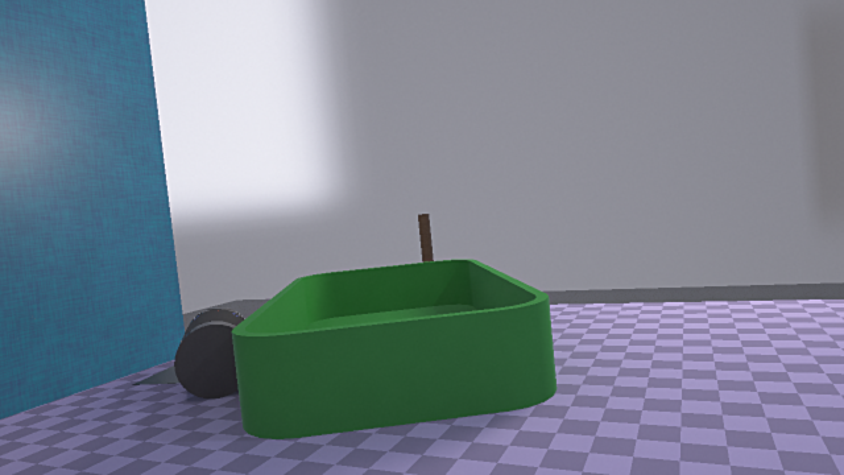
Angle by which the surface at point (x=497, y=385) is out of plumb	0°
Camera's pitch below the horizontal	3°
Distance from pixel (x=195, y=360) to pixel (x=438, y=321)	197 mm
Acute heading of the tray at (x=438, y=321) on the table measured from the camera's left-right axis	86°
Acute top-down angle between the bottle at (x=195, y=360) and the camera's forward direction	18°
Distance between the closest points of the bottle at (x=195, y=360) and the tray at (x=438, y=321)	5 mm
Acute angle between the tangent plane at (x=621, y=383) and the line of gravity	90°
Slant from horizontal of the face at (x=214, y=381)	90°
